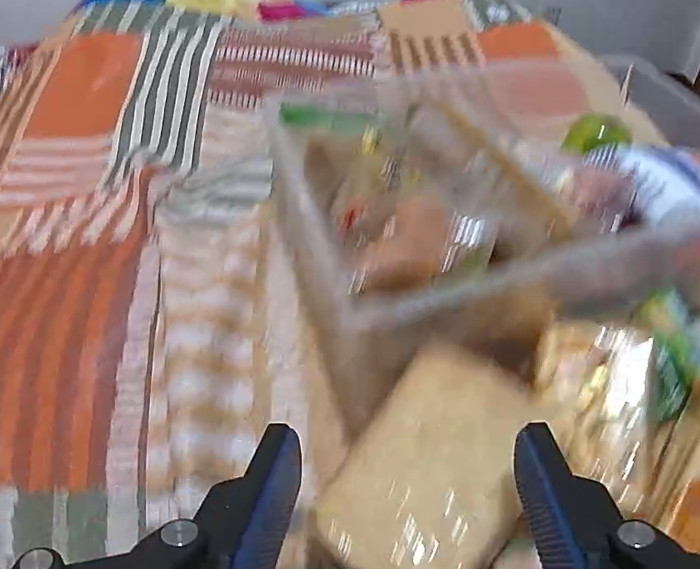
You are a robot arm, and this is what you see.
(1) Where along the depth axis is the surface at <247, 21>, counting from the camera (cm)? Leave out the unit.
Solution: 62.5
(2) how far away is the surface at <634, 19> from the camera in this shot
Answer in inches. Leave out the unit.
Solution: 63.9
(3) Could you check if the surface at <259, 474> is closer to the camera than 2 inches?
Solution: No.
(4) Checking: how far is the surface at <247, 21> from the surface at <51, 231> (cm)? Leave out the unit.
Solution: 43.7
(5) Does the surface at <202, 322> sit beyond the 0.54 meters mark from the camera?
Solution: No.
